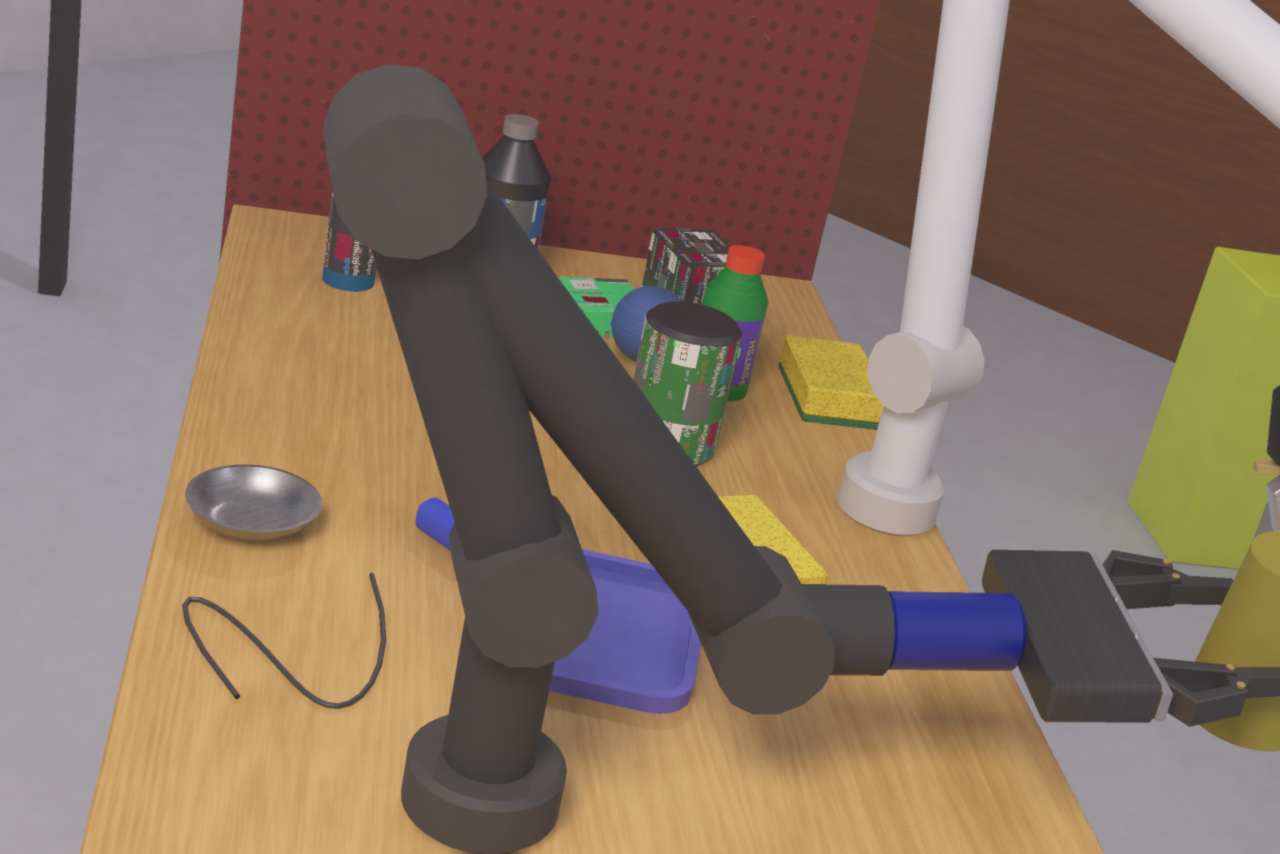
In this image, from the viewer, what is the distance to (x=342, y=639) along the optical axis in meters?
1.10

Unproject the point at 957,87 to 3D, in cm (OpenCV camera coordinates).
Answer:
(21.7, -23.2, 124.6)

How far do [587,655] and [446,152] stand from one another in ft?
1.47

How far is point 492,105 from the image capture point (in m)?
1.73

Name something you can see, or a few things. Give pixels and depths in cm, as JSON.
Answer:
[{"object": "sponge", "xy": [830, 382], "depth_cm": 151.3}]

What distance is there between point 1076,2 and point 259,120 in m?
3.05

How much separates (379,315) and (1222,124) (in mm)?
3114

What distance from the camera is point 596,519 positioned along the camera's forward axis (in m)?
1.30

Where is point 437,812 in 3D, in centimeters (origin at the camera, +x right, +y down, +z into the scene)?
(-10.5, 20.0, 94.3)

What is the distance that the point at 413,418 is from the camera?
1383 millimetres

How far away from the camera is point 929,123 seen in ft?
4.17

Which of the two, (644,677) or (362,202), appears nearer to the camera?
(362,202)

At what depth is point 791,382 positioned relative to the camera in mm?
1552

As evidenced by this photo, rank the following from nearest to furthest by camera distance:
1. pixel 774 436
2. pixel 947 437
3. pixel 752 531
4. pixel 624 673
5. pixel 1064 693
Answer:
1. pixel 1064 693
2. pixel 624 673
3. pixel 752 531
4. pixel 774 436
5. pixel 947 437

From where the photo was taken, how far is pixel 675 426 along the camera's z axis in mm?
1370

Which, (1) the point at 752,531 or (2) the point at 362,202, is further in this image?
(1) the point at 752,531

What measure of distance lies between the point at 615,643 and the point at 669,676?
44 millimetres

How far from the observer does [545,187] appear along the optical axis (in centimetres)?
159.9
